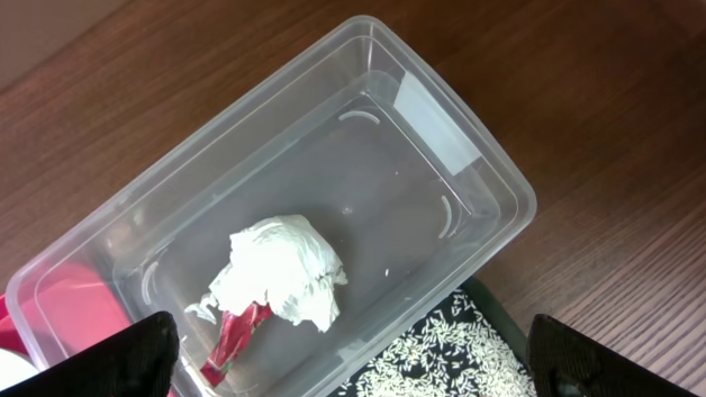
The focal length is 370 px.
### At what distance from the camera does the spot at pixel 350,235 appear? I need it in cm. No need to be exact.
33

### How far away does the spot at pixel 28,259 sit from the point where this was shot? I need it in cm. No need to be exact.
34

### How far is the spot at pixel 28,259 from the spot at pixel 33,199? I need it in cm. No need to be exact.
6

### Estimate depth: the spot at pixel 540,90. I need it in cm. No need to be exact.
35

### How long would a straight line from the spot at pixel 468,358 to the spot at pixel 96,78 be? I need it in cm. No need to be exact.
45

### Can you see whether the spot at pixel 96,78 or the spot at pixel 468,358 is farther from the camera?
spot at pixel 96,78

### Compute the depth of the spot at pixel 33,199 in camera coordinates. I need it in cm. No need to be exact.
35

